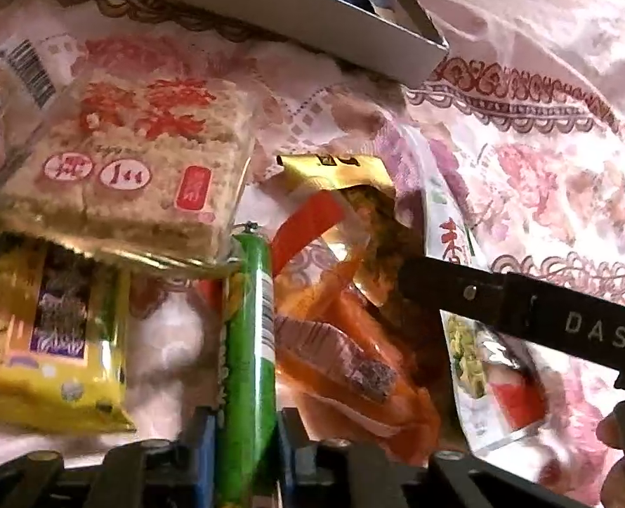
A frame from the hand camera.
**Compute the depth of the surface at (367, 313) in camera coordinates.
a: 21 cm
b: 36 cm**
a: 21 cm

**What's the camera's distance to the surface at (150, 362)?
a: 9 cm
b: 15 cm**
b: 15 cm

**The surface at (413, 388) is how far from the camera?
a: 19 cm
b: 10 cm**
a: 19 cm

